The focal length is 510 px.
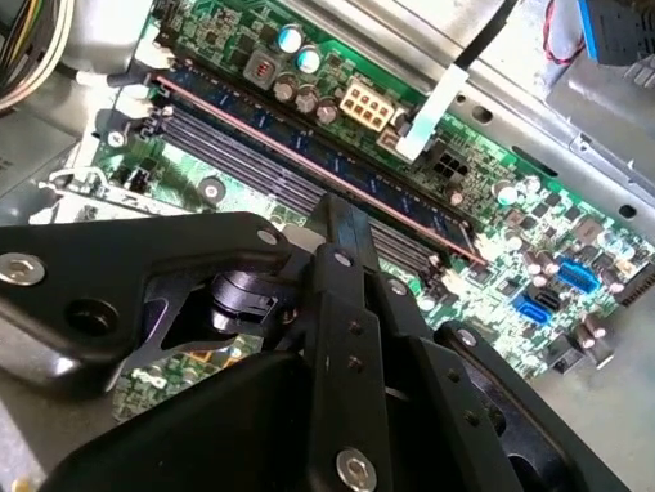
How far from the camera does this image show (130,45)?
0.20m

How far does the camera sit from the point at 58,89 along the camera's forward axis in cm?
20.7

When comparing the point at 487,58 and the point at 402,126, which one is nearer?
the point at 402,126

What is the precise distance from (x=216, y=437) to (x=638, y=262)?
9.08 inches

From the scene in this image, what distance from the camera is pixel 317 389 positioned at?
73 mm

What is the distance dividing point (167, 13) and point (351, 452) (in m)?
0.17

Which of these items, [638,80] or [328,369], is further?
[638,80]

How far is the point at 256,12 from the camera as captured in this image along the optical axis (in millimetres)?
183

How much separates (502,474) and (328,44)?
0.523 feet

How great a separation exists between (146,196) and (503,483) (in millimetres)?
180

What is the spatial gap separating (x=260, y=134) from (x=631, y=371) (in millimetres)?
194

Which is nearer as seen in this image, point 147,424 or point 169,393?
point 147,424

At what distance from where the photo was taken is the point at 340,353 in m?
0.08

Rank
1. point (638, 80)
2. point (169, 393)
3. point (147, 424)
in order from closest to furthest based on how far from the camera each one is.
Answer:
point (147, 424)
point (638, 80)
point (169, 393)

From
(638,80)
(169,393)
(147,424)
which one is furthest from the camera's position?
(169,393)

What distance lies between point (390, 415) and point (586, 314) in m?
0.20

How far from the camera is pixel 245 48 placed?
18.8 cm

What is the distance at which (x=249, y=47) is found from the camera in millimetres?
188

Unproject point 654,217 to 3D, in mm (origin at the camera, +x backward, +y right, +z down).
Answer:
(-234, 149, -13)

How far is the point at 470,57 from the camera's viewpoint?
186 millimetres

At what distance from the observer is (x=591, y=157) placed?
22.2cm

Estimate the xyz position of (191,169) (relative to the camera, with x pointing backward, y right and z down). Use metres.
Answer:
(-0.215, -0.058, -0.033)

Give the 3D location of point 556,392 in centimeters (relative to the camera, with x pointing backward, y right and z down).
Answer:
(-26.0, 11.6, 7.4)
